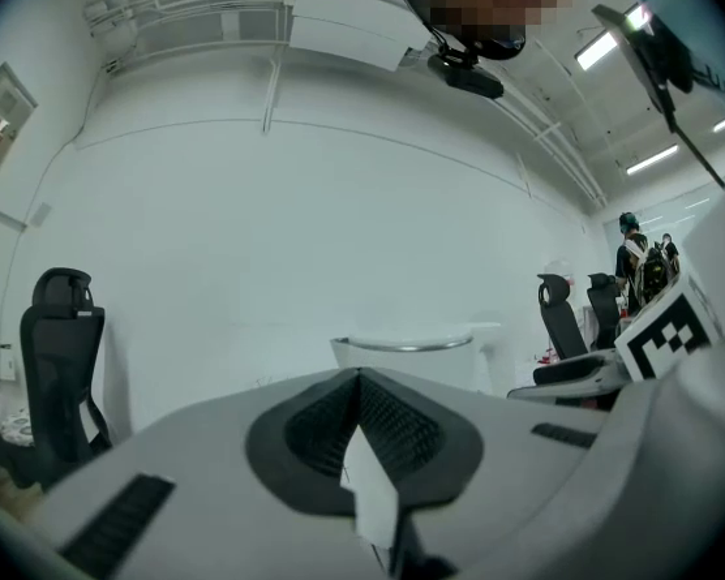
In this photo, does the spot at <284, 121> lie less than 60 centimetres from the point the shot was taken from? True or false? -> false
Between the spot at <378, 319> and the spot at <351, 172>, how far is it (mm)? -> 775 millimetres
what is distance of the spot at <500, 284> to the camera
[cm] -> 123.2 centimetres
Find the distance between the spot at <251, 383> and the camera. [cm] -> 69.3 centimetres
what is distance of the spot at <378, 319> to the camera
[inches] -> 35.7 inches
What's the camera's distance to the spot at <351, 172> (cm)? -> 93.0 centimetres
